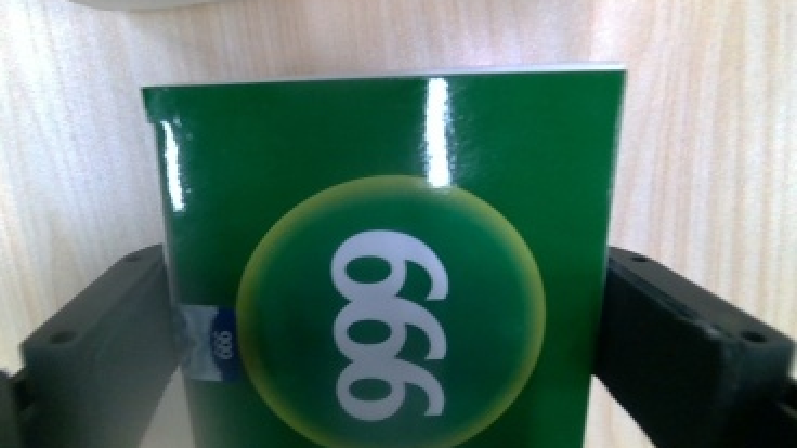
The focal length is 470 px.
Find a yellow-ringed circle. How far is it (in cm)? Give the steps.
Pixel: (388, 193)
Opposite edges: (237, 318), (544, 318)
Span in pixels = 544 - 237 = 307 px
Real span ≈ 5.2 cm
Distance = focal length · real span / span in pixels = 470 · 5.2 / 307 = 8.0 cm
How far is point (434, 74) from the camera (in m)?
0.070
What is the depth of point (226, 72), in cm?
14.6
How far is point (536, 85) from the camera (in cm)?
7.0
